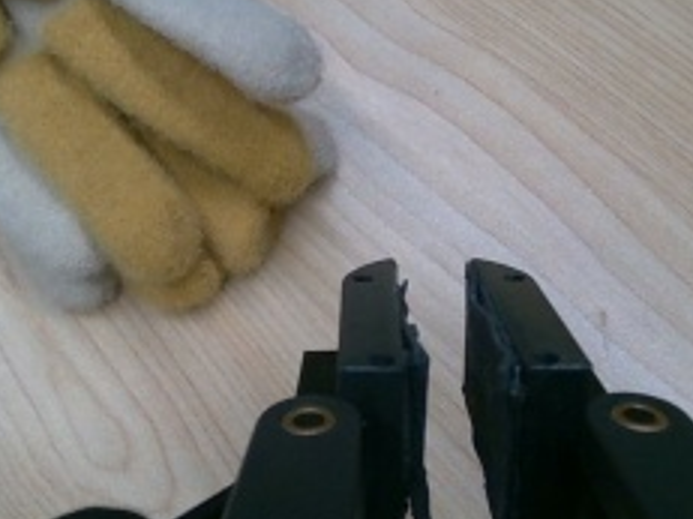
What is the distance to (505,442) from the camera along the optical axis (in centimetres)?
7.6

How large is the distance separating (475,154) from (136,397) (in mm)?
105

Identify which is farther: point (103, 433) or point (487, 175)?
point (487, 175)

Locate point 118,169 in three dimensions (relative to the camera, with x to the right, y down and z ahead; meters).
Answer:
(-0.050, -0.020, 0.147)

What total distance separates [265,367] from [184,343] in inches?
0.80

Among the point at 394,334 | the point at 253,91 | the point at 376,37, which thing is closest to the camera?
the point at 394,334

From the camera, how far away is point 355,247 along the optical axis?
166mm

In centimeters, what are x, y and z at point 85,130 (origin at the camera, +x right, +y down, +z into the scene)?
(-5.8, -2.9, 14.8)

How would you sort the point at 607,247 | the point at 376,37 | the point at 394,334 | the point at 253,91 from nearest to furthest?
the point at 394,334 → the point at 253,91 → the point at 607,247 → the point at 376,37

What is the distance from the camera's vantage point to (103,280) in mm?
154

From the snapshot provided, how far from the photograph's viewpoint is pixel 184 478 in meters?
0.14

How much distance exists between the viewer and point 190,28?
0.14 meters

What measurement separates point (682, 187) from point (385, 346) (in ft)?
0.42

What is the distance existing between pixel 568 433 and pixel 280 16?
0.11m

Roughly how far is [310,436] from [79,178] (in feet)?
0.33

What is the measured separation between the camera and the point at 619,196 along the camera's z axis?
0.17 meters

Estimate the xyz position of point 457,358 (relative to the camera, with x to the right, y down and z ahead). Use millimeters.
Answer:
(26, 24, 154)

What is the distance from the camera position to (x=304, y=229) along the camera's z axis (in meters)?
0.17

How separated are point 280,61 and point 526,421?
9.2 centimetres

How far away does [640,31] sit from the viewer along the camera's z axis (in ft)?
0.63

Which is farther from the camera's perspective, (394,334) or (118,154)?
(118,154)

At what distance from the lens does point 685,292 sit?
0.522 feet

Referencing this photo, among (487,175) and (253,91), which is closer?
(253,91)
